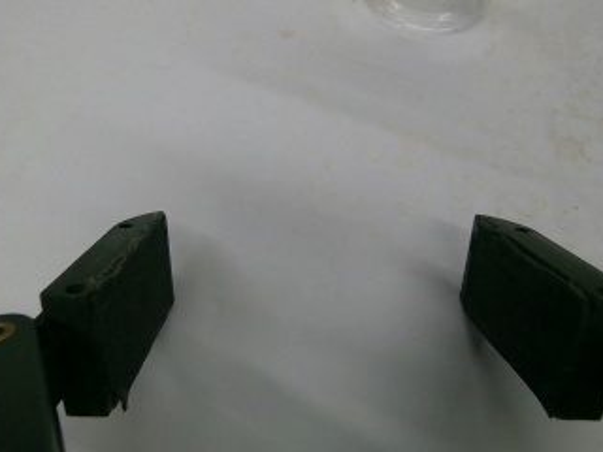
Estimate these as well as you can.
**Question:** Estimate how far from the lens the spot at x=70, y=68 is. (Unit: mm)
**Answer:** about 144 mm

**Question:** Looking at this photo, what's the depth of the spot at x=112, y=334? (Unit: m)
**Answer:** about 0.065 m

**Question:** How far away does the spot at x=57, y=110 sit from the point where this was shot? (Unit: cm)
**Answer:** about 13.5 cm

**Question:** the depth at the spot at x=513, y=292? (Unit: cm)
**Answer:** about 8.0 cm

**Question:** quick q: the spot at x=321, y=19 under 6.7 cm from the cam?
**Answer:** no

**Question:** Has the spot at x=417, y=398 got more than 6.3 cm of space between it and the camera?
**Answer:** yes

